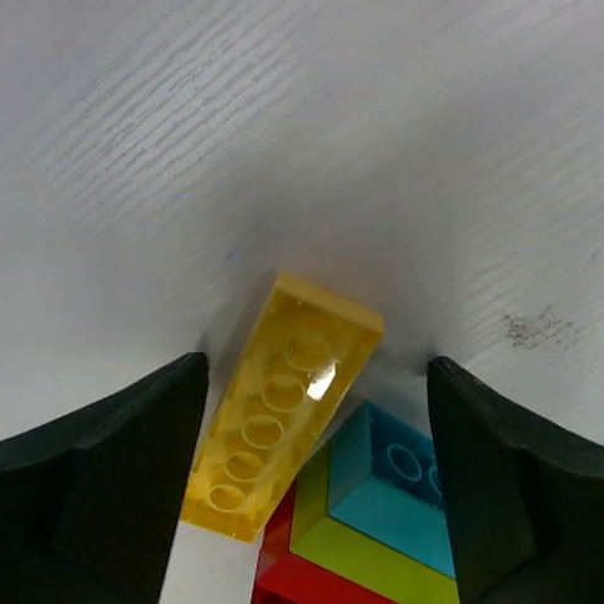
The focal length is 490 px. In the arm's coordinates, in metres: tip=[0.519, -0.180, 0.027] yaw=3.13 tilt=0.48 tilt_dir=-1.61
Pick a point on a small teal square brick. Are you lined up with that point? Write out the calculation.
Small teal square brick: pixel (383, 472)
Spot straight below the gripper: (313, 366)
Error right in the image ≈ 0.018 m
Error up in the image ≈ -0.017 m
Image right, in the arm's axes = (cos(yaw), sin(yaw)) = (cos(3.13), sin(3.13)) = (-1.000, 0.012)
Image up, in the arm's axes = (-sin(yaw), cos(yaw)) = (-0.012, -1.000)
Move = error right · image right + error up · image up = 0.018 · (-1.000, 0.012) + (-0.017) · (-0.012, -1.000) = (-0.018, 0.017) m
Target = tip + move = (0.519, -0.180) + (-0.018, 0.017) = (0.501, -0.163) m
Length of the move = √((-0.018)² + 0.017²) = 0.025 m
Lined up (within 0.02 m)? 0.025 ≥ 0.02, so no
